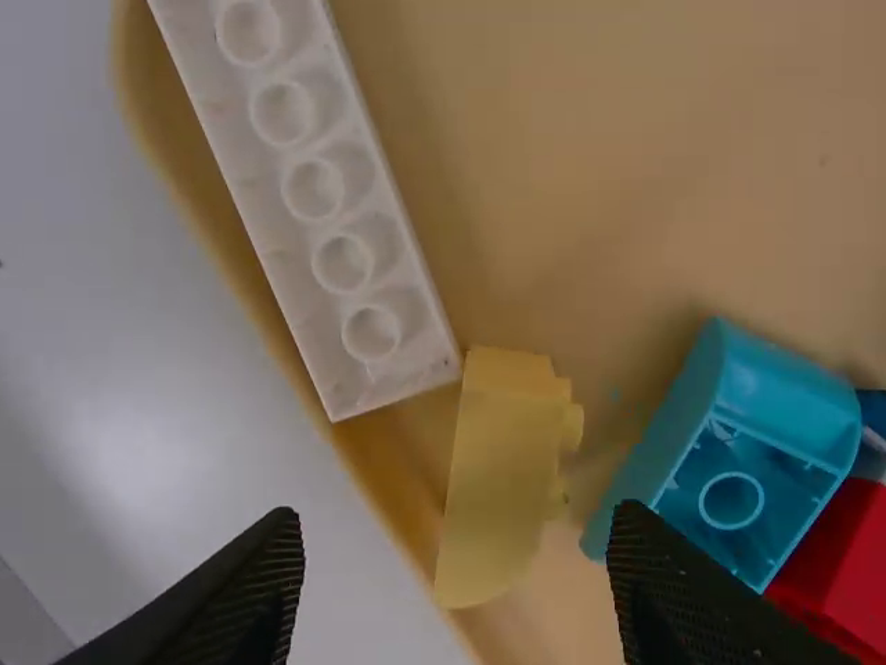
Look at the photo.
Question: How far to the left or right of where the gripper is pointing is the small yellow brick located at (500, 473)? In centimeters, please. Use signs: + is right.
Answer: 0.9

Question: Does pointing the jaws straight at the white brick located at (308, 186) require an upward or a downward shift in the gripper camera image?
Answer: up

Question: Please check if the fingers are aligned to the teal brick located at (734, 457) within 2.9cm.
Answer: no

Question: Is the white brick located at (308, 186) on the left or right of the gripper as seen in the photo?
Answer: left

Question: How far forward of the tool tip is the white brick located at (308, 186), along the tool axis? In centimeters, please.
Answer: 4.7

